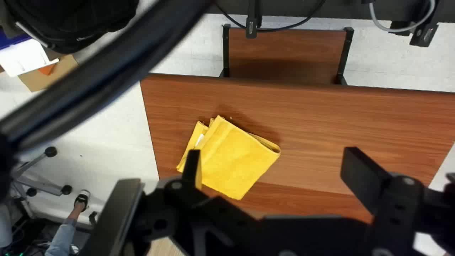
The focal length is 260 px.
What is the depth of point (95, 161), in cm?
181.6
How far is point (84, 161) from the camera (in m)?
1.842
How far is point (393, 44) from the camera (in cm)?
102.4
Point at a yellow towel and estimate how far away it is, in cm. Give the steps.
Position in the image: (239, 155)
Opposite edges: (189, 139), (261, 175)
Span in the image = √((261 − 189)² + (175 − 139)²) = 80 px
Real span ≈ 17.5 cm
Depth = focal length × real span ÷ span in the image = 260 × 17.5 ÷ 80 = 56.9 cm
